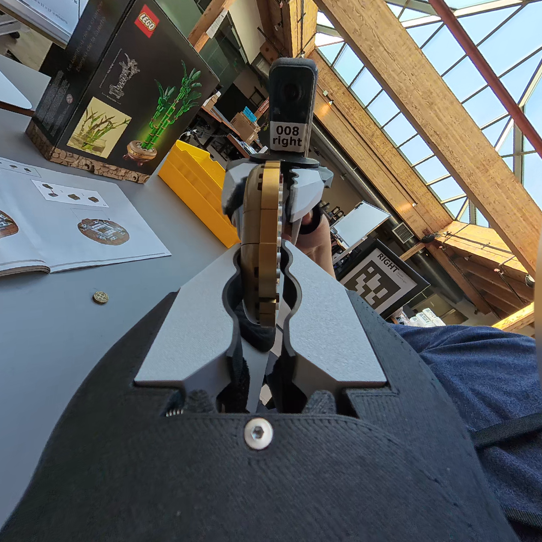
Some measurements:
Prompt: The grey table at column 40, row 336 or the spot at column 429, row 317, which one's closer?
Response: The grey table at column 40, row 336

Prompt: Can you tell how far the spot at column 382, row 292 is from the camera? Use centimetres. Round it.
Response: ~86 centimetres

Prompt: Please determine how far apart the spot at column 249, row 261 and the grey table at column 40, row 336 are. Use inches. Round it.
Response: ~9 inches

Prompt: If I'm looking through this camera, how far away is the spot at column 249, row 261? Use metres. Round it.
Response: ~0.11 metres

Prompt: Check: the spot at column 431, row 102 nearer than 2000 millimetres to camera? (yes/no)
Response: No

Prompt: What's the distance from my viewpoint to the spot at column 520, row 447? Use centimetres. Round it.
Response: ~23 centimetres

